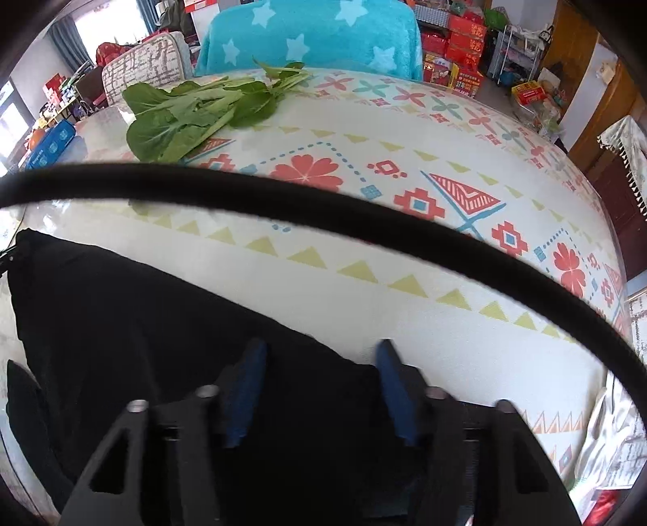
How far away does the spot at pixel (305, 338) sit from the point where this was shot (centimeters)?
12.0 cm.
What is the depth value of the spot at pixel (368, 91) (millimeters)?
Maybe 229 mm.
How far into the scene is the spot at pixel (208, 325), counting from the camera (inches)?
4.8 in from the camera.
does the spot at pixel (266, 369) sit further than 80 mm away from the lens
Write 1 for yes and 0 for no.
1
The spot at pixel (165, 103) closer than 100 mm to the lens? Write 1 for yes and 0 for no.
0
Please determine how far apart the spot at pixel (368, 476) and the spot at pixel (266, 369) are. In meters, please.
About 0.073 m, straight-line.
